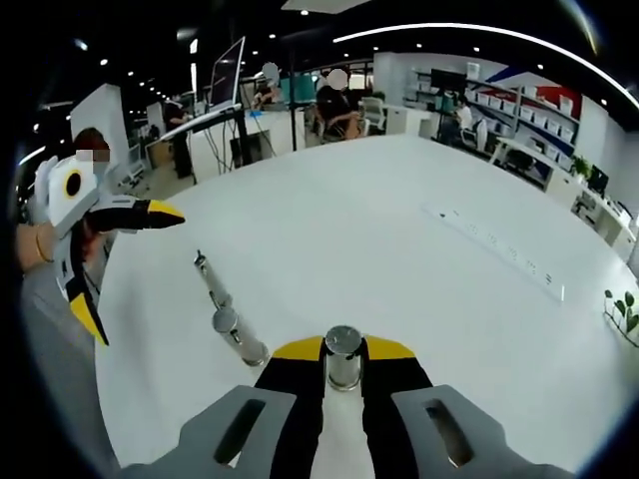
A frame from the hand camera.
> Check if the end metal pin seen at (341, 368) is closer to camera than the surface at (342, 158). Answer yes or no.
yes
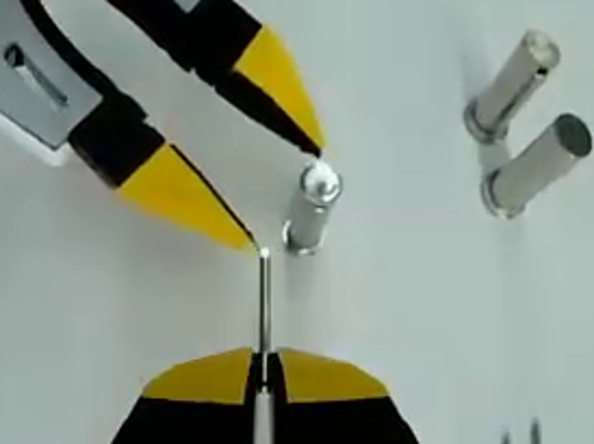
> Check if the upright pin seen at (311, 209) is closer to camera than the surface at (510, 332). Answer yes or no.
yes
